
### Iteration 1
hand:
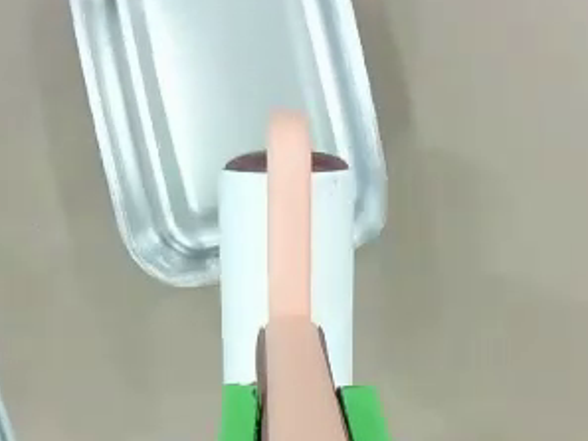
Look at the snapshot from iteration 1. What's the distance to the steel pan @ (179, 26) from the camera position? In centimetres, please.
37.8

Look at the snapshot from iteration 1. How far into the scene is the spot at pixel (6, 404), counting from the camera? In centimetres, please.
39.8


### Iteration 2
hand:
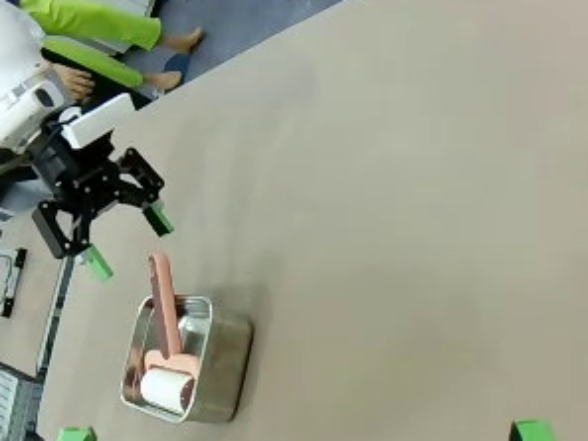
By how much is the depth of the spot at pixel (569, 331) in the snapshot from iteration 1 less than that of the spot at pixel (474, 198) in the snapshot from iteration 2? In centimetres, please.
13.0

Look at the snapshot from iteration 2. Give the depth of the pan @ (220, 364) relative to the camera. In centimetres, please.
66.4

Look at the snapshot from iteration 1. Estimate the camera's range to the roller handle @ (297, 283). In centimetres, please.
18.0

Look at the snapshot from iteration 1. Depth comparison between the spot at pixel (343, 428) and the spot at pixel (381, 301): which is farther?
spot at pixel (381, 301)

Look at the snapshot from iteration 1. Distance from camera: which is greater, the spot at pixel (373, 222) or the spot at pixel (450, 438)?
spot at pixel (450, 438)

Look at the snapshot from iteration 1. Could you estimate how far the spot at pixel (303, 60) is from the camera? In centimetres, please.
37.7

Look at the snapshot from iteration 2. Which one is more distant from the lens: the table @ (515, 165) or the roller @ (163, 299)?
roller

